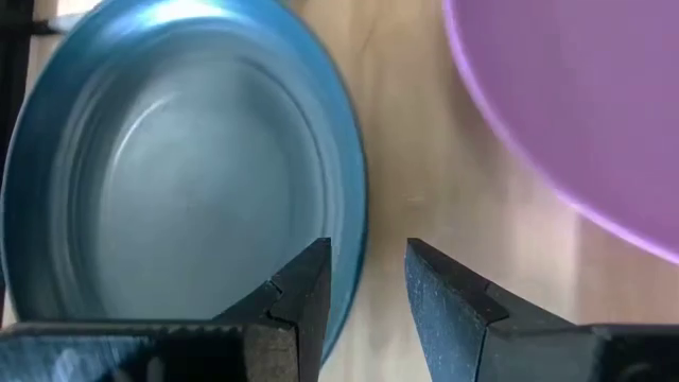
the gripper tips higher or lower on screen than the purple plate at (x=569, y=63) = Lower
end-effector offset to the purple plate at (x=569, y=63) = Right 6.8 cm, up 5.8 cm, forward 2.8 cm
